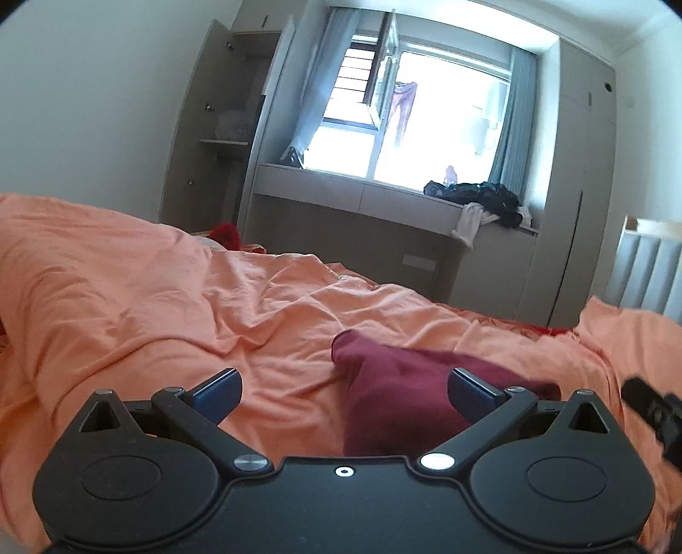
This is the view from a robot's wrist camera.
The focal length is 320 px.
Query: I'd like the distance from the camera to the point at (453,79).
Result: 2.26 m.
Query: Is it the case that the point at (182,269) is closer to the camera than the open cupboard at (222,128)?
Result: Yes.
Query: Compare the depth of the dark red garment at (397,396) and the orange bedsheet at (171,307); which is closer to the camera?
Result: The dark red garment.
